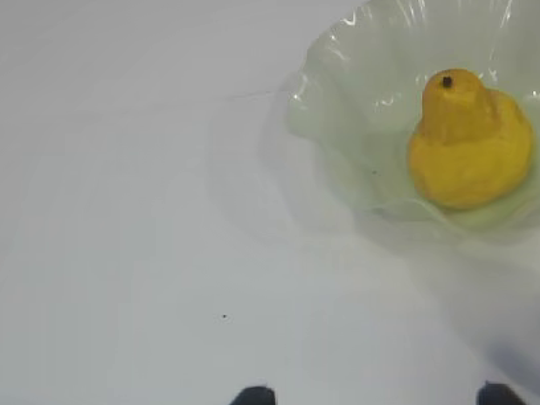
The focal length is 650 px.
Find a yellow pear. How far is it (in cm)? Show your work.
Pixel: (471, 142)
Opposite edges: (454, 208), (487, 88)
Span in the image = sqrt((487 - 454)^2 + (208 - 88)^2) = 124 px
True span: about 6.9 cm
Distance from the camera = focal length * true span / span in the image = 650 * 6.9 / 124 = 36.2 cm
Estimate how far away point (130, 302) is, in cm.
38.2
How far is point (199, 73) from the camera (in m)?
0.501
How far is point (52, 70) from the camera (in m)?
0.515
